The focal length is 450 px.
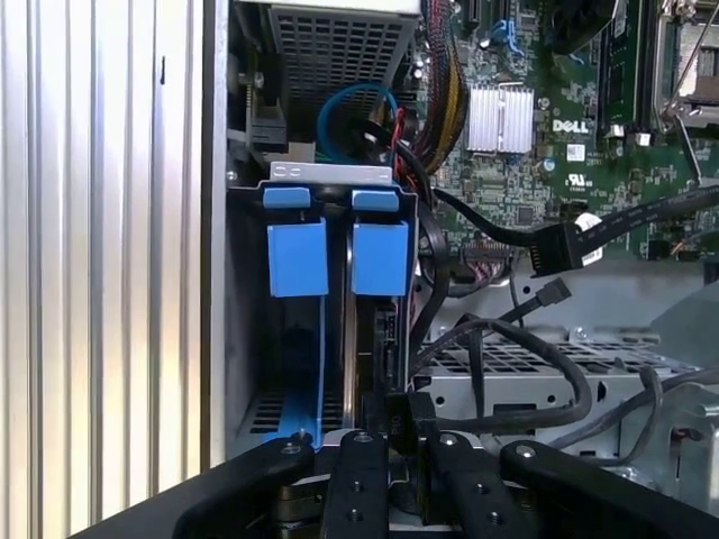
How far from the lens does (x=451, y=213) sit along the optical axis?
0.302 meters

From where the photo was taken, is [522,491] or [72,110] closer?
[522,491]

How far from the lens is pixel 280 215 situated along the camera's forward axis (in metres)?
0.161

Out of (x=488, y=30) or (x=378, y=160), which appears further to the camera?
(x=488, y=30)

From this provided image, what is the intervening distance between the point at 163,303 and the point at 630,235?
33.5 cm

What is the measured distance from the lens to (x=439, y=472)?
10.0cm

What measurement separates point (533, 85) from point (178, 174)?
25.1cm

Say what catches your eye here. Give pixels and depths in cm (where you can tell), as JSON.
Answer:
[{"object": "disk wire", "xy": [401, 409]}, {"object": "loose small black plug", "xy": [552, 294], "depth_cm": 28.2}, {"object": "wider black connector", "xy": [557, 252], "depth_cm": 12.8}]

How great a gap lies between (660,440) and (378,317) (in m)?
0.155

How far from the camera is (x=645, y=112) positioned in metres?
0.300

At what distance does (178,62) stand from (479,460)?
0.313 m

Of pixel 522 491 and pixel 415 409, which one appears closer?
pixel 522 491

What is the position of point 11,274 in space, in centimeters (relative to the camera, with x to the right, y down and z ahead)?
(-23.4, 0.0, 29.4)

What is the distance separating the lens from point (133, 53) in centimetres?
29.7

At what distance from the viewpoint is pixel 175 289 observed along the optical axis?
0.307m

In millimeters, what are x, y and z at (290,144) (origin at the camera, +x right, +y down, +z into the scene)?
(-33, -61, 210)

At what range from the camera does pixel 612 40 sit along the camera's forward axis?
295mm

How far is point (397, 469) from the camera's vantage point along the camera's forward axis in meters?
0.136
